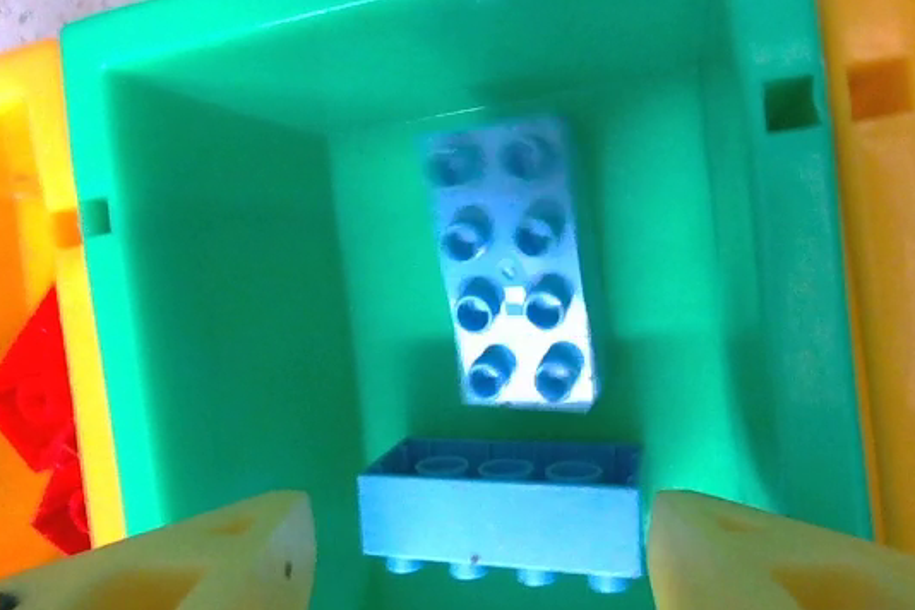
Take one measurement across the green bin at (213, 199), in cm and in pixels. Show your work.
Real size ≈ 11.8 cm
Edge pixels: (99, 336), (840, 246)
Size in the image = √((840 - 99)² + (336 - 246)²) = 746 px
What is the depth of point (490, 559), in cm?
14.5
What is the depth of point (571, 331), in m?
0.148
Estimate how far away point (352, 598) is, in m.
0.172
